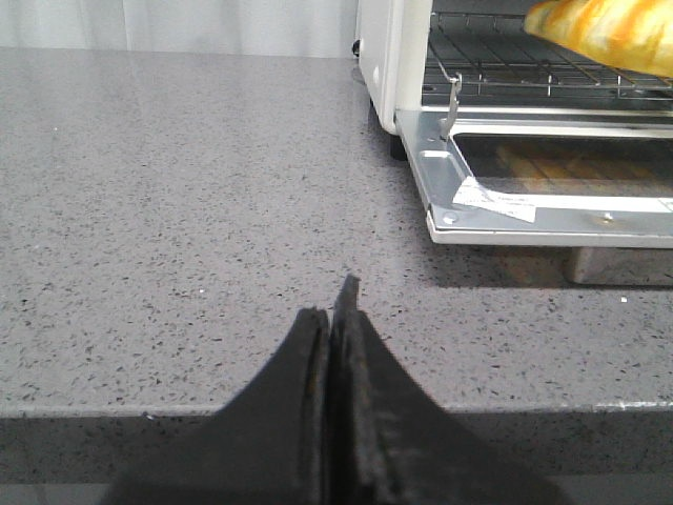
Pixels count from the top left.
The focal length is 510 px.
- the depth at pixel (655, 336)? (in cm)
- Approximately 22.5 centimeters.
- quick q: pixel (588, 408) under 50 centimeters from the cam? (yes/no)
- Yes.
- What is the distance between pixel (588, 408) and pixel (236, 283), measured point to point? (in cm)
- Approximately 15.7 centimeters.
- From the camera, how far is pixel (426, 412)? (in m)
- Approximately 0.075 meters.
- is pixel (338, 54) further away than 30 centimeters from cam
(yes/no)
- Yes.
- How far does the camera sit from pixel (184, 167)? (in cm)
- Approximately 37.0 centimeters.
